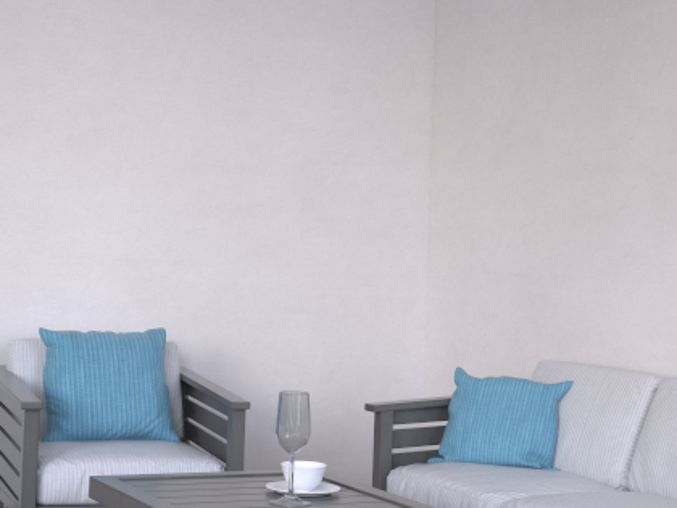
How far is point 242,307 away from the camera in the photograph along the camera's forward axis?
596cm

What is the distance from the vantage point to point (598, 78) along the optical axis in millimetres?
5344

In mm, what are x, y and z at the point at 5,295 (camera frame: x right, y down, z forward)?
(-1289, 163, 5485)

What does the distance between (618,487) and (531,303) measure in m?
1.12

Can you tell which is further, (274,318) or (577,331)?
(274,318)

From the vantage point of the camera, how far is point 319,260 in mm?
6120

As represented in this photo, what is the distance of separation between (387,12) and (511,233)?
3.87 ft

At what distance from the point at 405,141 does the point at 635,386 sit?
74.7 inches

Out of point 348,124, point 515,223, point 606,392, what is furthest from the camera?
point 348,124

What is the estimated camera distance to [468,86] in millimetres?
6121

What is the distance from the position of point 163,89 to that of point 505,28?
4.68 ft

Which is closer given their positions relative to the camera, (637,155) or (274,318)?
(637,155)

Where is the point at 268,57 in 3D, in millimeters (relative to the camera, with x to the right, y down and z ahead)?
(-296, -829, 5995)

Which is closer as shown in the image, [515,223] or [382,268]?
[515,223]

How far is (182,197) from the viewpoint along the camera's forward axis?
5.82m

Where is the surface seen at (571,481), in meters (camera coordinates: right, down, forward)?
(0.75, 0.74, 4.72)

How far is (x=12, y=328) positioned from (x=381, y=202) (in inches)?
67.6

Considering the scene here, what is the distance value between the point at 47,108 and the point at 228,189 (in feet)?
2.73

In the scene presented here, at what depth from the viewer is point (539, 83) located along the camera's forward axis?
5.67 meters

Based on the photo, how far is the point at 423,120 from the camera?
6.35 metres

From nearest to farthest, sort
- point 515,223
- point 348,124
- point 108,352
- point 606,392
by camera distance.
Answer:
point 606,392, point 108,352, point 515,223, point 348,124

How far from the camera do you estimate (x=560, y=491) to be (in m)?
4.61

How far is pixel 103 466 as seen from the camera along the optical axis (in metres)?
4.82
